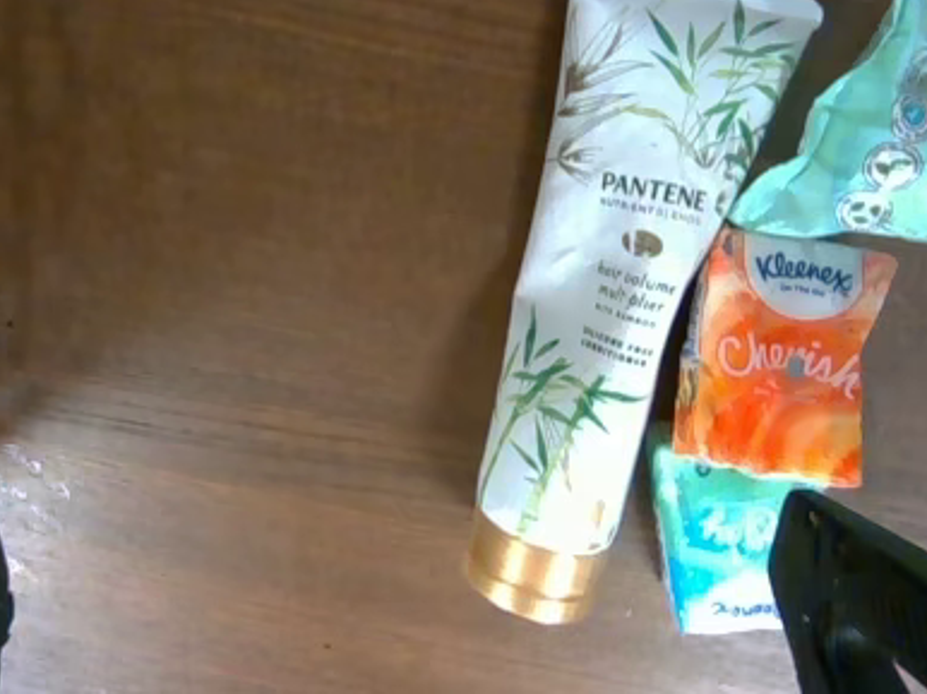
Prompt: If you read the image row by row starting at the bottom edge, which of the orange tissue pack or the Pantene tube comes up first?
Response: the orange tissue pack

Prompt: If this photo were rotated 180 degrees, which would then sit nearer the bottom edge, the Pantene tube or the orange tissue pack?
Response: the Pantene tube

